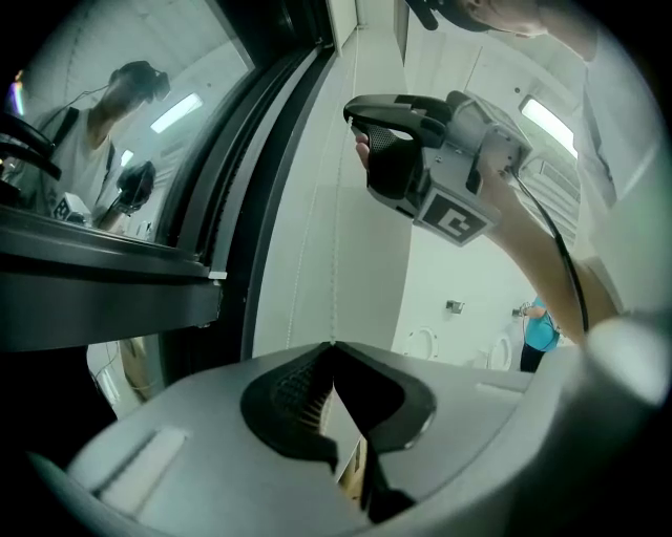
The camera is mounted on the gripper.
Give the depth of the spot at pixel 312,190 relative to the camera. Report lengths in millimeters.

262 mm

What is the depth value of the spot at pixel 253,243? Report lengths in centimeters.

23.1 cm

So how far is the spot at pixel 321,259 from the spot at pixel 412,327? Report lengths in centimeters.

192.0 cm

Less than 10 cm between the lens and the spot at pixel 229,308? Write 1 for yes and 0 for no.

0

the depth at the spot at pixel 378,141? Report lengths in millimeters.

146 mm

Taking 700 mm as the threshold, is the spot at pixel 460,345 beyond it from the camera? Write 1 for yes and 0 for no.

1

